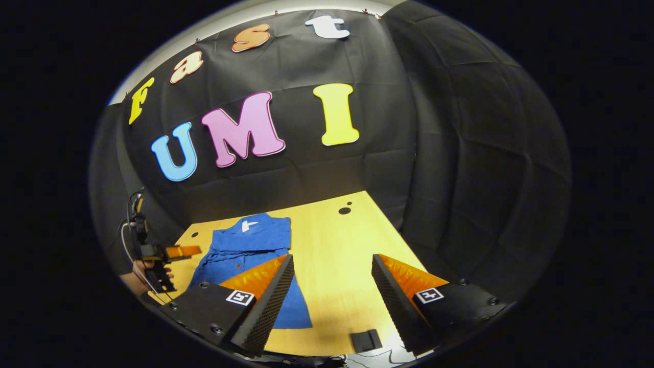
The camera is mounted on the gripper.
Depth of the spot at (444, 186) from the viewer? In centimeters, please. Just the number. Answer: 63.4
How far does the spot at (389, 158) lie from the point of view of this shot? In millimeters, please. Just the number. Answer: 762
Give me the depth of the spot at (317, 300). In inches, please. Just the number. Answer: 12.4
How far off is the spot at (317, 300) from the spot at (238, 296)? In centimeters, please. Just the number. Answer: 35.6
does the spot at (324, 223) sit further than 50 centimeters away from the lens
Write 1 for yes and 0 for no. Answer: 1
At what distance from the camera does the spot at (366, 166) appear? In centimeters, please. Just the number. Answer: 77.3
